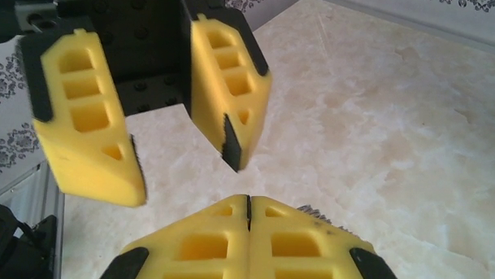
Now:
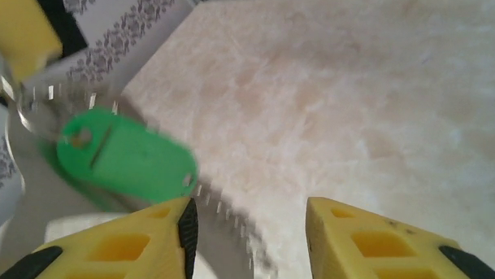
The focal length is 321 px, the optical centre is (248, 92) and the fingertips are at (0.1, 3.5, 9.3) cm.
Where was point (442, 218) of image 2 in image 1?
out of view
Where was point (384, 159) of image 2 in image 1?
[465, 258]
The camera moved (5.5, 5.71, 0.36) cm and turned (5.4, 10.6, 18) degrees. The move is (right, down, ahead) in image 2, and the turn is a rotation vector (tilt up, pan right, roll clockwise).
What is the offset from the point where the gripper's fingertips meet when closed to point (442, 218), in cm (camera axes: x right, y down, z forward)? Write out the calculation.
Match in image 1: out of view, so can't triangulate
Estimated depth ≈ 26.0 cm
Right of the camera ≈ 15.9 cm
Down from the camera ≈ 10.4 cm
Offset = (right, down, depth) - fingertips = (15.9, 10.4, 26.0) - (0.1, 3.5, 9.3) = (15.8, 6.9, 16.7) cm
Would closing now pinch that exact spot? no
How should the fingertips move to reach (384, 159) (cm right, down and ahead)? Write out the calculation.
Match in image 1: (465, 258)
Lens distortion: small
Without the rotation = (465, 258) rotated by (-5.4, -10.6, -18) degrees = (435, 214)
Parallax in y = 214 - 159 = 55 px
Pixels from centre = 214 - 92 = 122 px
Depth = (focal length × move down - pixels from centre × move ahead) / parallax = (321 × 5.71 - 122 × 0.36) / 55 = (1832.91 - 43.92) / 55 = 1788.99 / 55 = 32.5 cm
Right of the camera = (x - centre x) × depth / focal length = (384 - 248) × 32.5 / 321 = 13.8 cm
Down from the camera = (y - centre y) × depth / focal length = (159 - 92) × 32.5 / 321 = 6.8 cm
Offset = (right, down, depth) - fingertips = (13.8, 6.8, 32.5) - (0.1, 3.5, 9.3) = (13.7, 3.3, 23.2) cm
Would closing now pinch that exact spot? no
